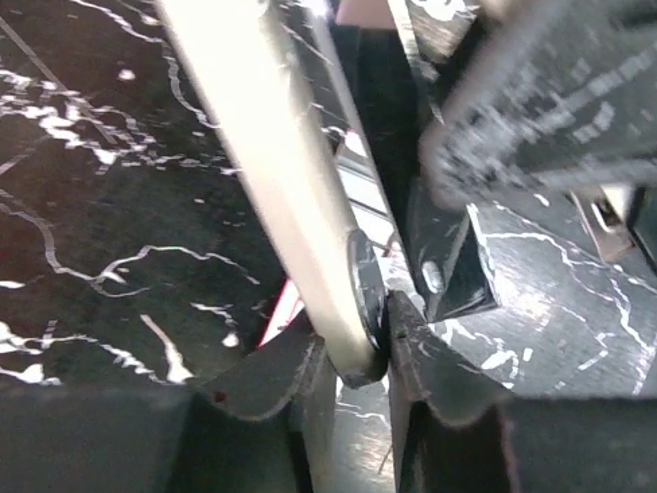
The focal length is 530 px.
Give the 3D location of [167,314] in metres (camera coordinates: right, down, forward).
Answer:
(-0.070, 0.030, 0.237)

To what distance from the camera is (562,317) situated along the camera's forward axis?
0.254 m

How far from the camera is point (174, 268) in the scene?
9.34 inches

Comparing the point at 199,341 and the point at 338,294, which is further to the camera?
the point at 199,341

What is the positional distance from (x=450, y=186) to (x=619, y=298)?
22.1 cm

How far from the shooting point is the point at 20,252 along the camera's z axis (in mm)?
232

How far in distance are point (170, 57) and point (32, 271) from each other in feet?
0.361

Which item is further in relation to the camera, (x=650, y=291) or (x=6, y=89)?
(x=650, y=291)

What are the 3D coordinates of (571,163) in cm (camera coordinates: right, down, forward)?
(3.6, -1.2, 7.5)

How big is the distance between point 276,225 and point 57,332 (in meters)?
0.177

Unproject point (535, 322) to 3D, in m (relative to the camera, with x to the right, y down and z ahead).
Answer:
(0.102, 0.038, 0.253)

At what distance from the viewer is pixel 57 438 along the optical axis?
0.111 ft

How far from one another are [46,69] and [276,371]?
207mm

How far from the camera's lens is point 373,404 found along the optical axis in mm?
245

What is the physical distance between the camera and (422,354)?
0.314 feet

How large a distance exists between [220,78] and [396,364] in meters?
0.061

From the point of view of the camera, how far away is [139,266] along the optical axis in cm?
23.6

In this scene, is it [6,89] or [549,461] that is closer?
[549,461]

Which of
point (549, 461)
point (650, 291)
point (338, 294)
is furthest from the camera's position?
point (650, 291)

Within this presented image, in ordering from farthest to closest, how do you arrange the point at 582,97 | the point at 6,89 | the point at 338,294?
the point at 6,89 > the point at 338,294 > the point at 582,97

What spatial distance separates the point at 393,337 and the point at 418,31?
0.615 ft

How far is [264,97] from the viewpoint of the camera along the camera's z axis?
8.6 cm

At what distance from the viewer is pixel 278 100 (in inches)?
3.48
